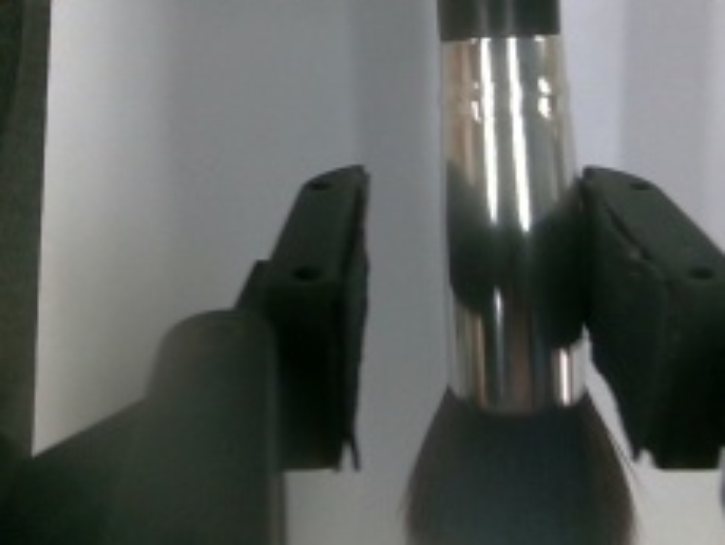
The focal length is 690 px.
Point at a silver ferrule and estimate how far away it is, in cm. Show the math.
Pixel: (511, 194)
Opposite edges: (505, 40), (518, 411)
Apparent size = sqrt((518 - 505)^2 + (411 - 40)^2) = 371 px
Real size ≈ 4.9 cm
Distance = focal length * real size / apparent size = 690 * 4.9 / 371 = 9.1 cm
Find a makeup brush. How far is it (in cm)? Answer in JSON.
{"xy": [520, 480], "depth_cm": 8.7}
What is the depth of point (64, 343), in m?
0.178
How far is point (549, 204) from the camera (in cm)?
9.2
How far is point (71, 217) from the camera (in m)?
0.175
